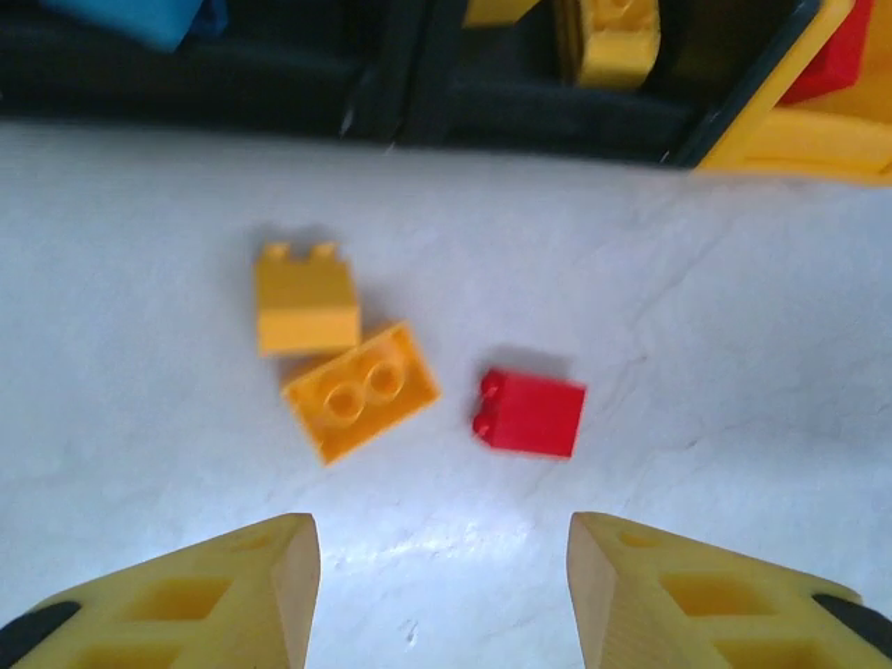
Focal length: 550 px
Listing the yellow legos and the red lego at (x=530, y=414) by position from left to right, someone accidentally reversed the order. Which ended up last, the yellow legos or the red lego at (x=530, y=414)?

the yellow legos

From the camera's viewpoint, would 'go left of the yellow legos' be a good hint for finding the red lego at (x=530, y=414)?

no

